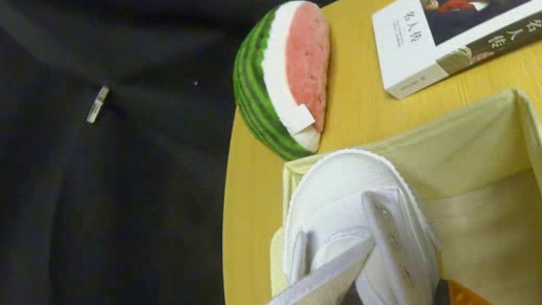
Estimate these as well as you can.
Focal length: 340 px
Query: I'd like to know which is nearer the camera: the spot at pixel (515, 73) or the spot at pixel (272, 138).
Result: The spot at pixel (515, 73)
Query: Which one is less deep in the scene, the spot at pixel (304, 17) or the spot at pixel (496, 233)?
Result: The spot at pixel (496, 233)
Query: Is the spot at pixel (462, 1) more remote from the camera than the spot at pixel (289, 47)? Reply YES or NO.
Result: NO
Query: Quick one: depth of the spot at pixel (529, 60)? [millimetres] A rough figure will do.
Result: 319 mm
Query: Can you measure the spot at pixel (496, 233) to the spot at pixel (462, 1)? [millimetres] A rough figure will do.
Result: 337 mm
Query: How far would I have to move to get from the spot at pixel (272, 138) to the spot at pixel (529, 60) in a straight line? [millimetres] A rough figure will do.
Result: 373 mm
